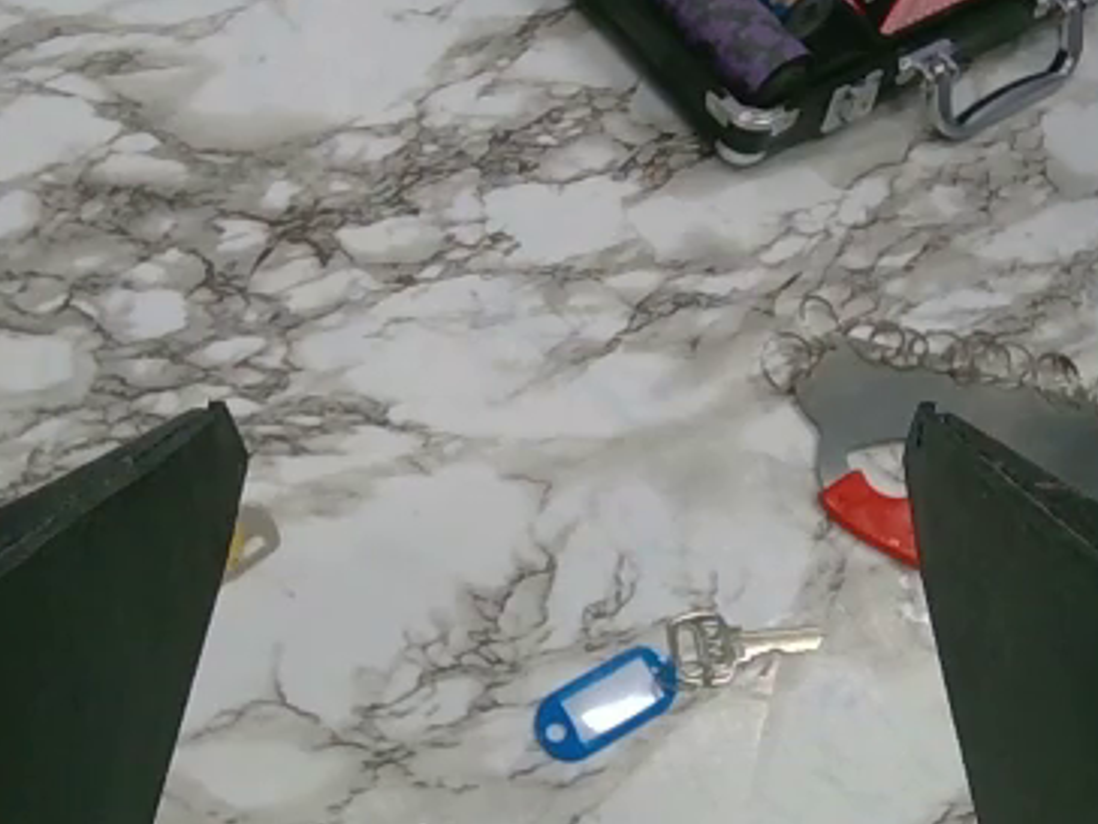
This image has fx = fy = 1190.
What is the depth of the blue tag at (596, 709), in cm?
37.8
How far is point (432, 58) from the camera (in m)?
0.517
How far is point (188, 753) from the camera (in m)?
0.344
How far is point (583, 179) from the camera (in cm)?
49.2
